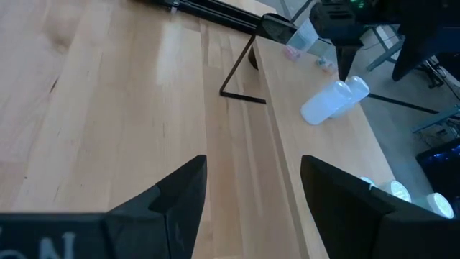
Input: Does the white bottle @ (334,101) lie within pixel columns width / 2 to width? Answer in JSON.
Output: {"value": "yes"}
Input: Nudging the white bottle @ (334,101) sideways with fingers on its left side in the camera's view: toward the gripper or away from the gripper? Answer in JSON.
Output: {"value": "away from the gripper"}
